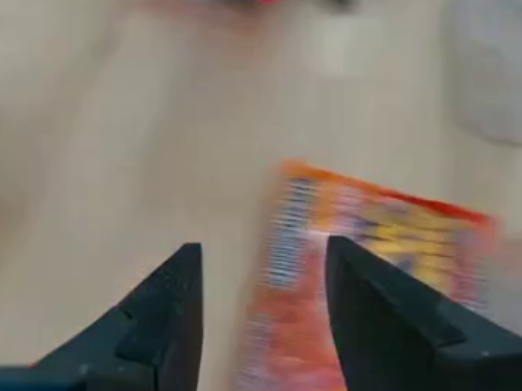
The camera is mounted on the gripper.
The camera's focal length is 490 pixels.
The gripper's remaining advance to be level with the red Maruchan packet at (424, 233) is 11.6 centimeters.
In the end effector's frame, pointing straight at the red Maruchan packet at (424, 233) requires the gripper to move down.
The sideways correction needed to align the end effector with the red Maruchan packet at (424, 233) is 9.2 centimeters to the right.
